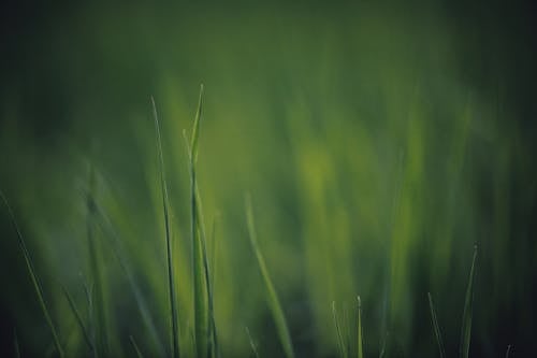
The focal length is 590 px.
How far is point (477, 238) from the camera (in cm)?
31.0
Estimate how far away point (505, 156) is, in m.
0.310
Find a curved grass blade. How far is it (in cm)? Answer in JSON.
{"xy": [97, 269], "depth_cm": 25.4}
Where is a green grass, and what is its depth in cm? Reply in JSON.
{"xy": [80, 320], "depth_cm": 23.5}
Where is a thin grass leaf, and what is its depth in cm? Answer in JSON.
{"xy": [130, 278], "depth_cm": 24.3}
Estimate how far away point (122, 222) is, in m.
0.289
